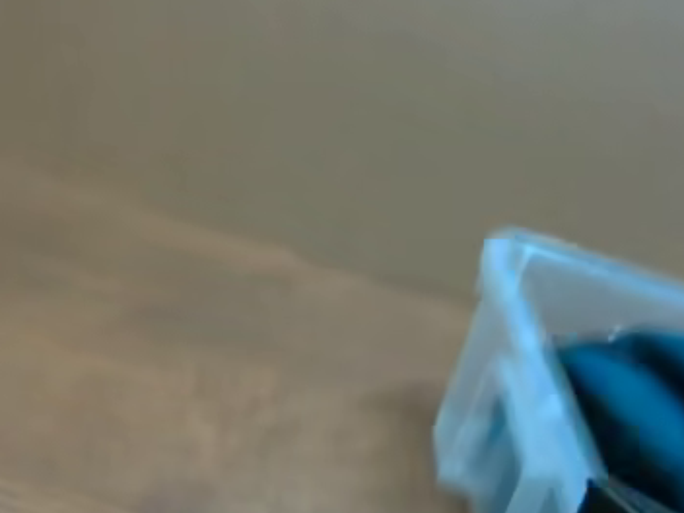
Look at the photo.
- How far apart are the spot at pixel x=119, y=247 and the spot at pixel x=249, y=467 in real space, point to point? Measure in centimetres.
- Somewhere around 25.9 cm.
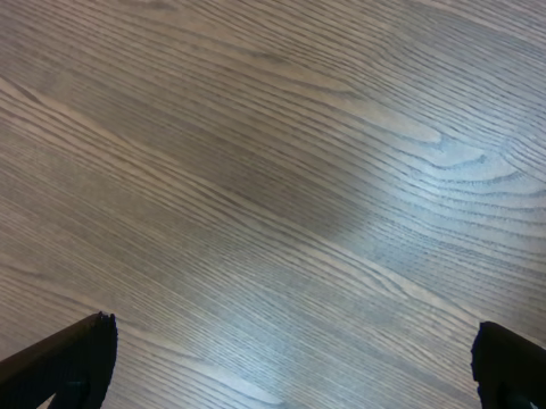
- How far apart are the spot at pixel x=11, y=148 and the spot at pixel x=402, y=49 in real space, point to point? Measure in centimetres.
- Somewhere around 37.1 cm.
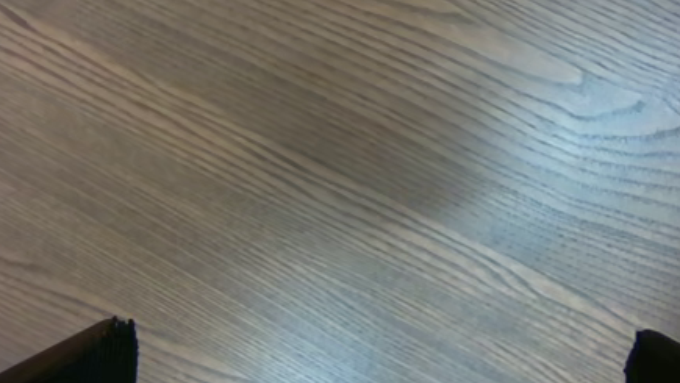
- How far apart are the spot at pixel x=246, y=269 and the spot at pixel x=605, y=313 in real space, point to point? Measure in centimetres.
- Somewhere around 23.8 cm.
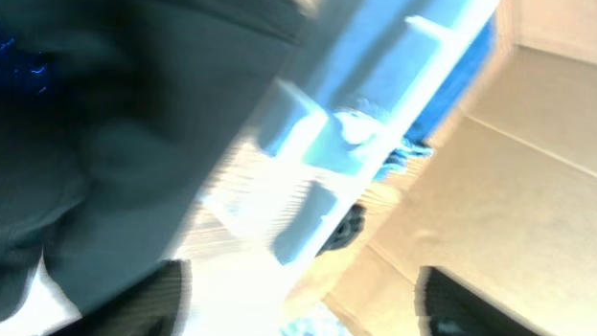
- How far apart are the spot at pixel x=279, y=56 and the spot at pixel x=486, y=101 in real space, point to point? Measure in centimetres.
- Somewhere around 67.2 cm.
